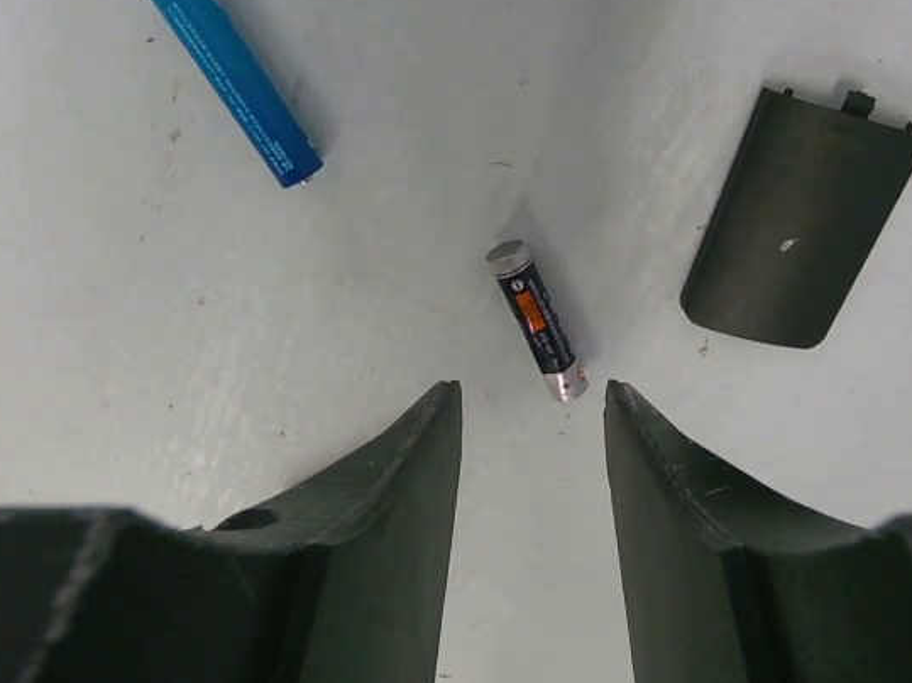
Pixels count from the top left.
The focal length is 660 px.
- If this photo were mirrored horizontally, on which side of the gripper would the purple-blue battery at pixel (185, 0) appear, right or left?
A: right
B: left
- A
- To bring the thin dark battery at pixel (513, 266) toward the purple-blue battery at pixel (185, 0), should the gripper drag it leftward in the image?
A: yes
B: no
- A
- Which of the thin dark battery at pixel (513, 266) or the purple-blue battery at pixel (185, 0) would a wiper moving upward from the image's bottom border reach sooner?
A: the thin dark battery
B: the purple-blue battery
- A
